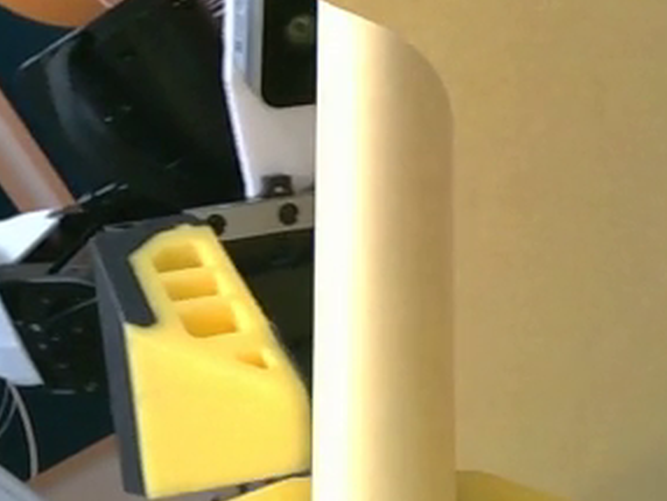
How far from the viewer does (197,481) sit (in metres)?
0.17

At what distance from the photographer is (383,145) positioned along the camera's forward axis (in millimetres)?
69

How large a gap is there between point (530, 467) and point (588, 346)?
0.02 metres

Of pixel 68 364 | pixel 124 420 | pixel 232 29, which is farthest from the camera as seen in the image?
pixel 68 364

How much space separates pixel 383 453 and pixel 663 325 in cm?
8.1

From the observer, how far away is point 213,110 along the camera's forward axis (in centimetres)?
29.7

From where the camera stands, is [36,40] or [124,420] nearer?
[124,420]

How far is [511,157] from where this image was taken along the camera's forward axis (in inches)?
4.96

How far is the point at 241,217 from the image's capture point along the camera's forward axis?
246 mm

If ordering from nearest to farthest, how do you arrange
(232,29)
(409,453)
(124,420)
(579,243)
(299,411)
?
(409,453) < (579,243) < (299,411) < (124,420) < (232,29)

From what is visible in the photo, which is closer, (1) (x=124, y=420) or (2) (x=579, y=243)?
(2) (x=579, y=243)

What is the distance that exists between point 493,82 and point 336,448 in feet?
0.23

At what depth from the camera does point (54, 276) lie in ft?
1.13

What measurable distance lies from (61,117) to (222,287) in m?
0.15

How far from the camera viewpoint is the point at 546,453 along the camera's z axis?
0.451ft

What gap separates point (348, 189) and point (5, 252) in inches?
13.17

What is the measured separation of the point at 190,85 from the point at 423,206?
237 millimetres

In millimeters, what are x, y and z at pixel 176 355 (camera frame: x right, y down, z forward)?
(-29, 19, 172)

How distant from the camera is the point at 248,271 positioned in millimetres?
250

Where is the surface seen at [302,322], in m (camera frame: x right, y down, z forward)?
(-0.008, 0.019, 0.249)

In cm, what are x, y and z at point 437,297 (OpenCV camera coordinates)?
(0.8, 0.3, 6.8)

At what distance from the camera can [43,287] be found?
345 mm

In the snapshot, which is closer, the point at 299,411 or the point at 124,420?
the point at 299,411
